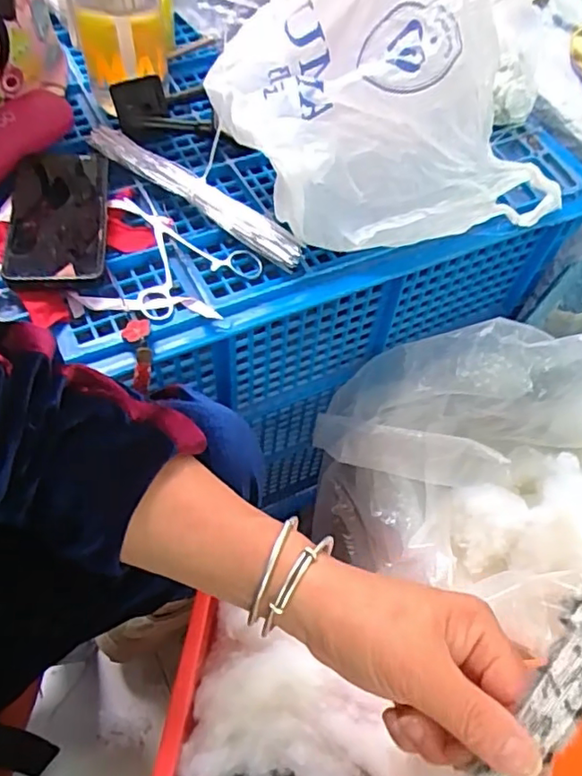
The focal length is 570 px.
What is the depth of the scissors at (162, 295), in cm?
50.5
